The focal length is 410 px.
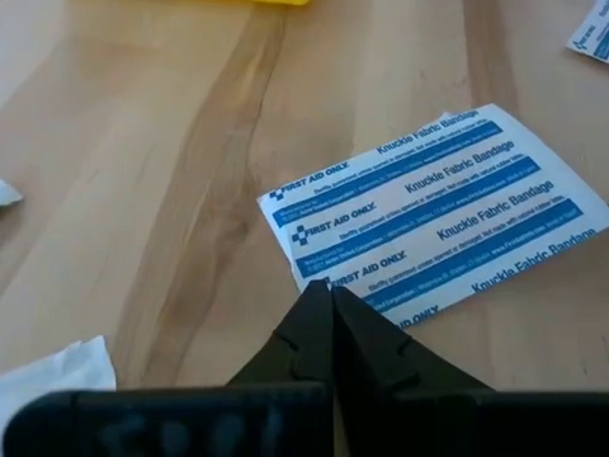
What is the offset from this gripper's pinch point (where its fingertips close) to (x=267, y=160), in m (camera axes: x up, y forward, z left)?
(0.039, 0.006, 0.019)

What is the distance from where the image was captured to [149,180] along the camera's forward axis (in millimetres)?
110

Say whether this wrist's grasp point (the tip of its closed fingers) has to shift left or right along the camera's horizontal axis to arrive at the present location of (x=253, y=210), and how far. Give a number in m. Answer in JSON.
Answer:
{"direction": "left", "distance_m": 0.021}

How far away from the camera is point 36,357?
3.36 inches

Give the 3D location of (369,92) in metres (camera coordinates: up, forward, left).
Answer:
(0.044, 0.132, -0.021)

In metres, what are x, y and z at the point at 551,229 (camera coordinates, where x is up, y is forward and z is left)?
(0.000, 0.104, -0.062)

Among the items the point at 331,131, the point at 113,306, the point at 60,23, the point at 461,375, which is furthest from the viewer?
the point at 60,23

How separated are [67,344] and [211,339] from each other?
0.031 meters

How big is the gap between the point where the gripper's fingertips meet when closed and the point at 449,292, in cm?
2.9

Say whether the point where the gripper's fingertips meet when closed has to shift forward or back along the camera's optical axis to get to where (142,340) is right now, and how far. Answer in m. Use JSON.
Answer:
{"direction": "back", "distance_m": 0.021}

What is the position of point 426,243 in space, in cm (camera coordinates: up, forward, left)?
(-0.4, 10.3, -3.0)

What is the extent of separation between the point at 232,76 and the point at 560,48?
0.383 ft

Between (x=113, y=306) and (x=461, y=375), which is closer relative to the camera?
(x=461, y=375)

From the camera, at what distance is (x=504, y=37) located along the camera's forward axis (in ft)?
0.488

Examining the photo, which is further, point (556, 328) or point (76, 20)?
point (76, 20)

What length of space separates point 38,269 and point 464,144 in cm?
11.8

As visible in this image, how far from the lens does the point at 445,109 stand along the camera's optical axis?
5.09 inches

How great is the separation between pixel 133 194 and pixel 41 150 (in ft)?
0.108

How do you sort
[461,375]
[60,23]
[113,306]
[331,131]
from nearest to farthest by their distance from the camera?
[461,375]
[113,306]
[331,131]
[60,23]

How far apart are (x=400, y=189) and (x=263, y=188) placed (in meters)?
0.037

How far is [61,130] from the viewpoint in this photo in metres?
0.119

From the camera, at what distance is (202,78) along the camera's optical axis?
132mm

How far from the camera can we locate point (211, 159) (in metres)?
0.115

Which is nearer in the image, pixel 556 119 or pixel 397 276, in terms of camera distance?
pixel 397 276

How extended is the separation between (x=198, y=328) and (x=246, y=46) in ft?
0.326

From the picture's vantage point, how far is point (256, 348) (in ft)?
0.292

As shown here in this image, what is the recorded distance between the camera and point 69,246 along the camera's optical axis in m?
0.099
